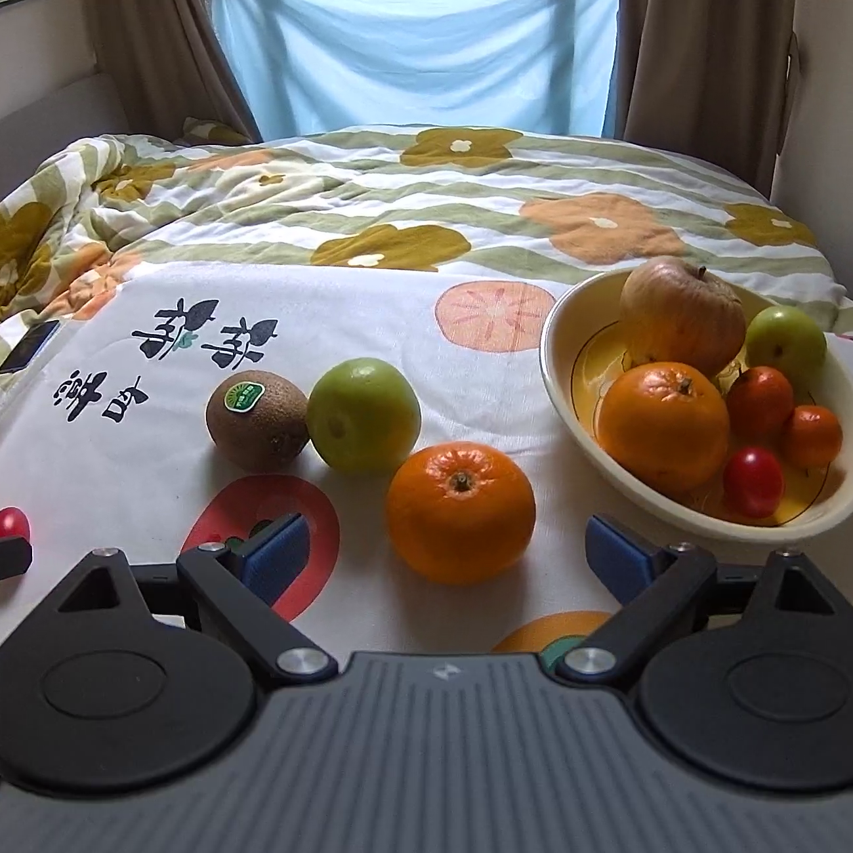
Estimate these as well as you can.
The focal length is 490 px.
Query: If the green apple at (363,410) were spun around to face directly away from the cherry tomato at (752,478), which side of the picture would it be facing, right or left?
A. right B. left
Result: B
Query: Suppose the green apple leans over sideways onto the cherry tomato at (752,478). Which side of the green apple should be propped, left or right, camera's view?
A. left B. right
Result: B
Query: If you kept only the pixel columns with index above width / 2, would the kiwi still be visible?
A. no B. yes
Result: A
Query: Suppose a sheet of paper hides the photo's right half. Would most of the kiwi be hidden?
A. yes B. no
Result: B
